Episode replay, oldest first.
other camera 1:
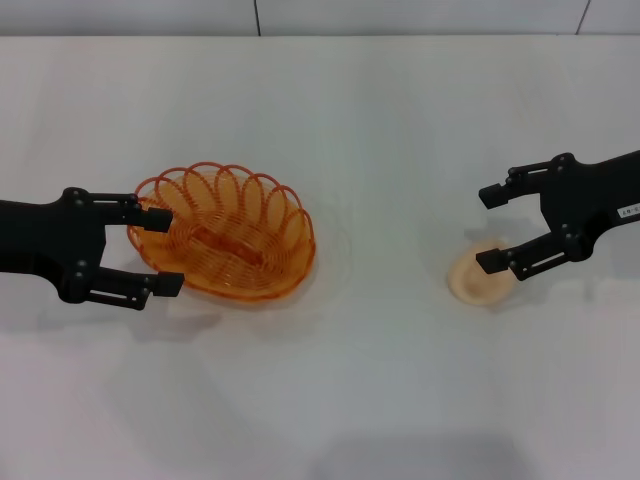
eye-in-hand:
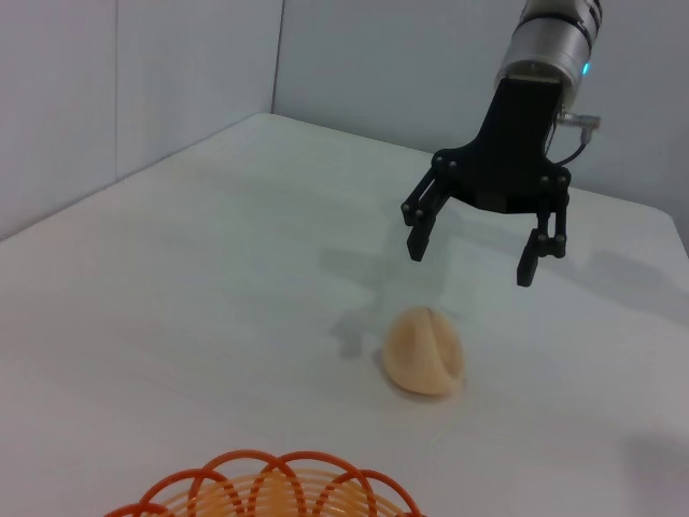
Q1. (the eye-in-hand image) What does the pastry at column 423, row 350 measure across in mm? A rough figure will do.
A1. 56

